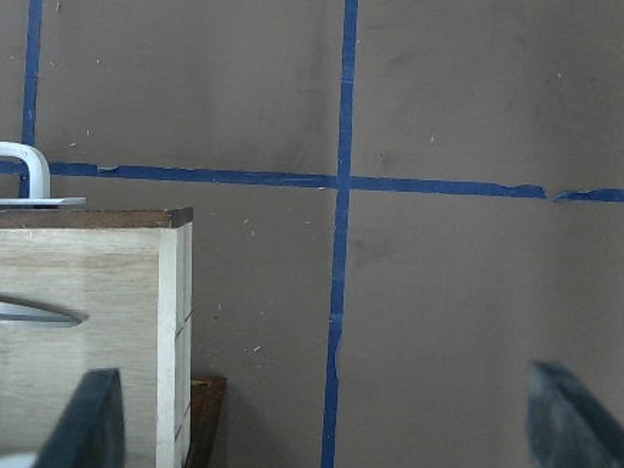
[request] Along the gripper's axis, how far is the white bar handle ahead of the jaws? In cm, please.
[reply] Close to 29.5 cm.
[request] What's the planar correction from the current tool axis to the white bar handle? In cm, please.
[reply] Go 17.5 cm to the left and 1.0 cm up.
